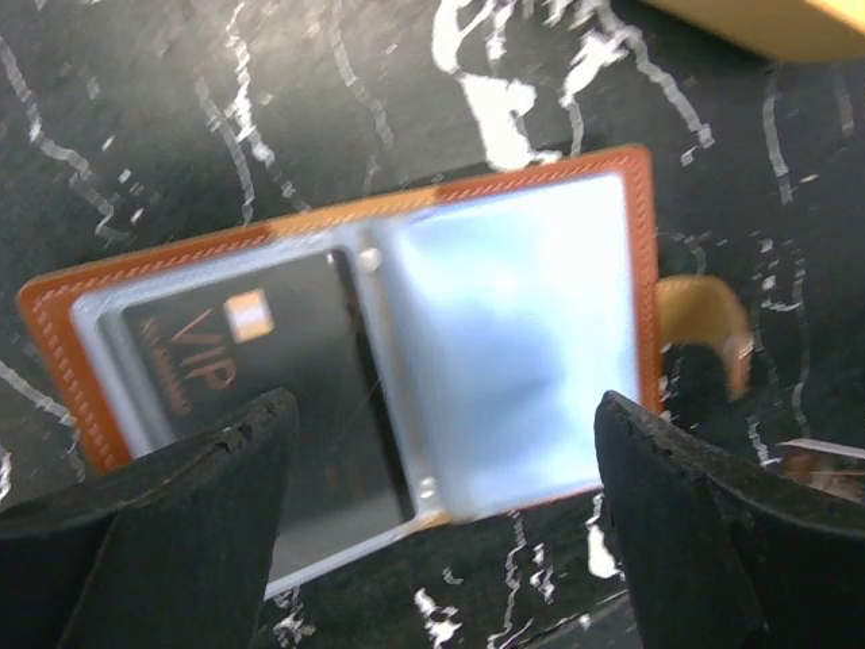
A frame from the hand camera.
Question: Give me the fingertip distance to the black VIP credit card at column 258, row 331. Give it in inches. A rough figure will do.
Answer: 2 inches.

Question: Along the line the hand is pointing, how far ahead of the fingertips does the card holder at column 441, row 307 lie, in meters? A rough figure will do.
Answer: 0.02 meters more.

